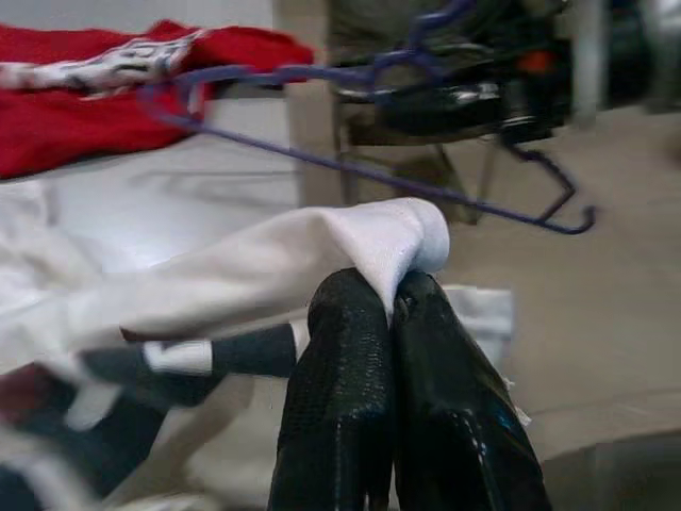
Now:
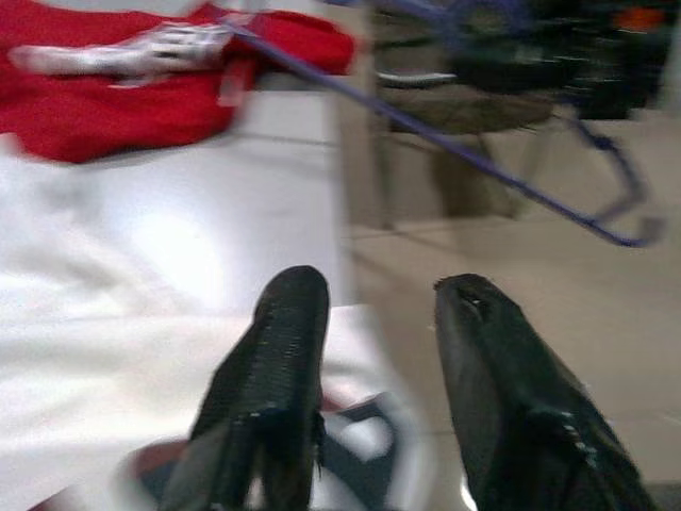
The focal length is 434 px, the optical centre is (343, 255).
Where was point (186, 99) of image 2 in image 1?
[151, 108]
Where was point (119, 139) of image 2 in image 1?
[84, 146]
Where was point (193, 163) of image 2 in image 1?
[158, 166]
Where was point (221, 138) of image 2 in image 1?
[187, 144]
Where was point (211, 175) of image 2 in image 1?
[175, 176]
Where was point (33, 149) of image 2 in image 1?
out of view
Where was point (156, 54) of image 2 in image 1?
[121, 67]
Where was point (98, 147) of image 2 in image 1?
[63, 154]
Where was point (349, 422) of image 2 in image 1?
hidden
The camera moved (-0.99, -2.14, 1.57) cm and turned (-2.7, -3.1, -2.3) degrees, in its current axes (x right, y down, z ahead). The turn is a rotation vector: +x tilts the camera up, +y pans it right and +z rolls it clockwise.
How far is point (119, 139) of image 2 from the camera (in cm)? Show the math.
Match in image 1: (84, 146)
Lens distortion: small
With the camera's turn undone = (84, 146) rotated by (2.7, 3.1, 2.3) degrees = (117, 118)
Parallax in y = 118 - 139 = -21 px
Pixels from centre = 118 - 255 = -137 px
Depth = (focal length · move down - pixels from centre · move ahead) / parallax = (434 · (-2.14) - (-137) · 1.57) / (-21) = (-928.76 - (-215.09)) / (-21) = -713.67 / (-21) = 34.0 cm
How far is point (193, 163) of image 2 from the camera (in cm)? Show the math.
Match in image 1: (158, 166)
Lens distortion: small
With the camera's turn undone = (158, 166) rotated by (2.7, 3.1, 2.3) degrees = (187, 140)
Parallax in y = 140 - 163 = -23 px
Pixels from centre = 140 - 255 = -115 px
Depth = (focal length · move down - pixels from centre · move ahead) / parallax = (434 · (-2.14) - (-115) · 1.57) / (-23) = (-928.76 - (-180.55)) / (-23) = -748.21 / (-23) = 32.5 cm
